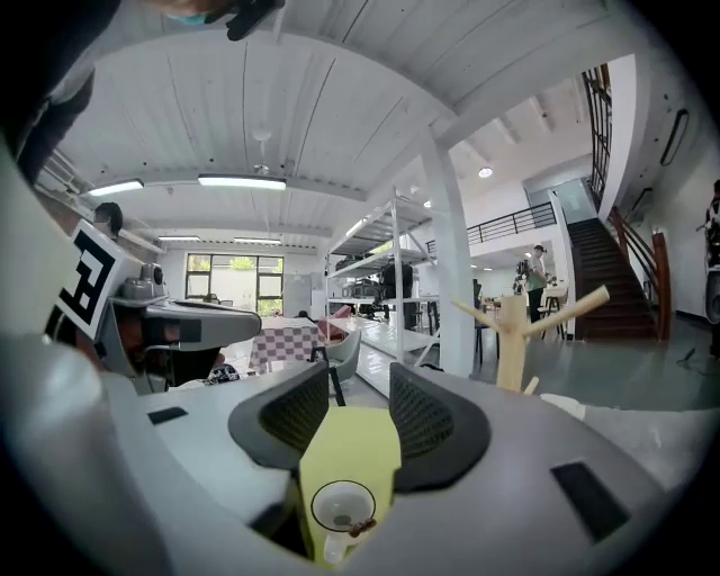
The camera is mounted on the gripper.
[INFO] estimated depth of the spot at pixel x=502, y=181: 4.72 meters
[INFO] the spot at pixel x=431, y=187 depth (from camera): 1.48 meters
[INFO] nearest pick (the spot at pixel x=245, y=300, the spot at pixel x=245, y=182): the spot at pixel x=245, y=182
